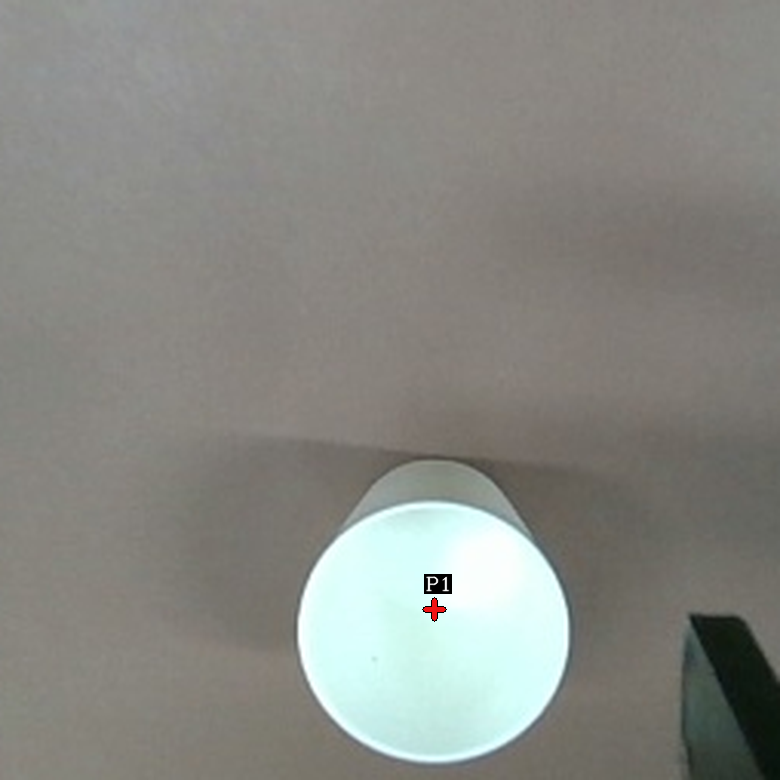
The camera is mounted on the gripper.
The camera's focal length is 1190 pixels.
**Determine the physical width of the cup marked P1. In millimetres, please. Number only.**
76

